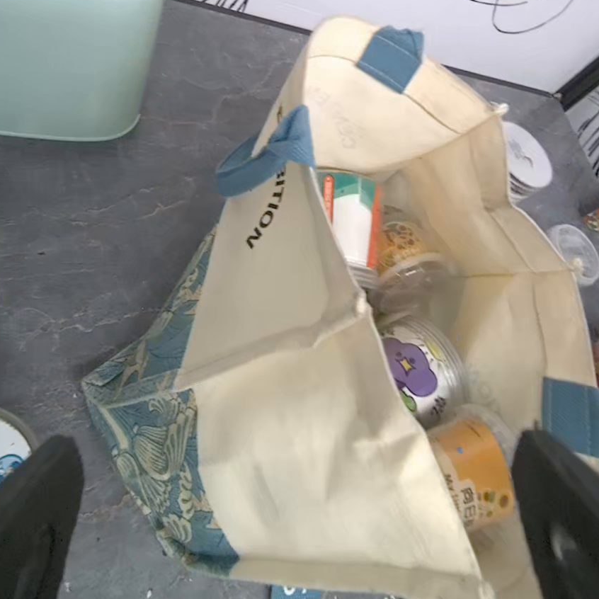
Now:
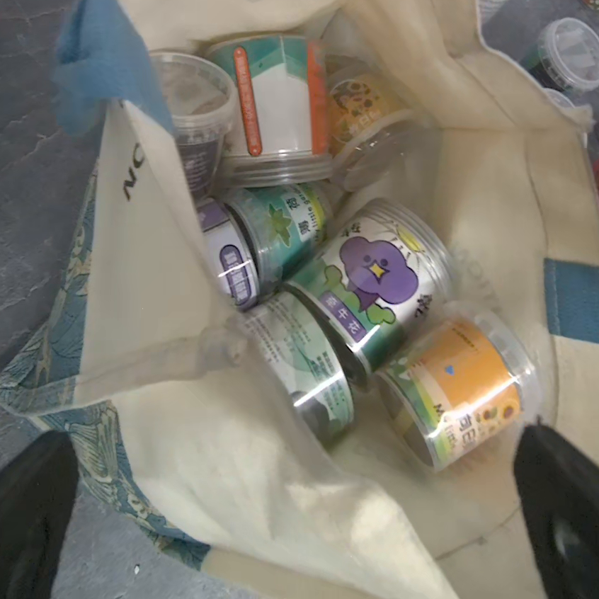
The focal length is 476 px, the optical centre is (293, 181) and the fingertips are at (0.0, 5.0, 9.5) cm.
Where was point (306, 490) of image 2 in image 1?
[369, 443]
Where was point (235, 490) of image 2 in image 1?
[303, 457]
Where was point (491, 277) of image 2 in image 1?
[497, 395]
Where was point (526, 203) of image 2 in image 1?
[530, 331]
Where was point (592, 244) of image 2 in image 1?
[581, 365]
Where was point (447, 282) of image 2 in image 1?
[460, 391]
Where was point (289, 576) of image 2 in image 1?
[318, 567]
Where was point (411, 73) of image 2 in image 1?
[448, 224]
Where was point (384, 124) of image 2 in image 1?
[421, 259]
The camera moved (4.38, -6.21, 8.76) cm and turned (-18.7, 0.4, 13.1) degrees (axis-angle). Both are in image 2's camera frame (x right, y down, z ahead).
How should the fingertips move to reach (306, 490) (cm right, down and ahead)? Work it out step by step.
In image 1: (369, 443)
Lens distortion: small
Without the rotation = (369, 443) rotated by (18.7, -0.4, -13.1) degrees = (393, 247)
Disparity in y = 247 - 490 = -243 px
Pixels from centre = 247 - 181 = 66 px
Depth = (focal length × move down - pixels from centre × move ahead) / disparity = (476 × (-6.21) - 66 × 8.76) / (-243) = (-2955.96 - 578.16) / (-243) = -3534.12 / (-243) = 14.5 cm
Right of the camera ≈ 0.4 cm
Down from the camera ≈ 8.8 cm
From the fingertips = (right, down, depth) - fingertips = (0.4, 8.8, 14.5) - (0.0, 5.0, 9.5) = (0.4, 3.8, 5.0) cm
Between the fingers? no
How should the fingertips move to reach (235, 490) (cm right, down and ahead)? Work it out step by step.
In image 1: (303, 457)
Lens distortion: small
Without the rotation = (303, 457) rotated by (18.7, -0.4, -13.1) degrees = (337, 270)
Disparity in y = 270 - 490 = -220 px
Pixels from centre = 270 - 181 = 89 px
Depth = (focal length × move down - pixels from centre × move ahead) / disparity = (476 × (-6.21) - 89 × 8.76) / (-220) = (-2955.96 - 779.64) / (-220) = -3735.6 / (-220) = 17.0 cm
Right of the camera ≈ -2.1 cm
Down from the camera ≈ 10.3 cm
From the fingertips = (right, down, depth) - fingertips = (-2.1, 10.3, 17.0) - (0.0, 5.0, 9.5) = (-2.1, 5.3, 7.5) cm
Between the fingers? no
